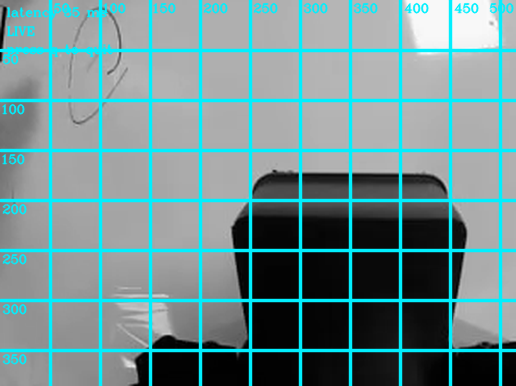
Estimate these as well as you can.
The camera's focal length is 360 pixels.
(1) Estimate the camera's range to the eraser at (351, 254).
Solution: Roughly 0.072 metres from the viewpoint.
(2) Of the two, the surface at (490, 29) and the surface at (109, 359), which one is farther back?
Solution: That would be the surface at (109, 359).
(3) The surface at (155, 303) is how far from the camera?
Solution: 0.213 metres from the camera.
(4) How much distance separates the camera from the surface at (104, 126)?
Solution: It's 0.212 metres away.
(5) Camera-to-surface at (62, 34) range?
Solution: Roughly 0.219 metres.
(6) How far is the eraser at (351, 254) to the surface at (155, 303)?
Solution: That's roughly 0.175 metres.
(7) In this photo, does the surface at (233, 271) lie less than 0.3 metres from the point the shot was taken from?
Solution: yes
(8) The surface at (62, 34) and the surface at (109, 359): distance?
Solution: Looks like 0.235 metres.
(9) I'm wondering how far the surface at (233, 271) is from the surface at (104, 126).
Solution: Best guess: 0.120 metres.
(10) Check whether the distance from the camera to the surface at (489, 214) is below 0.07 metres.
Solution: no
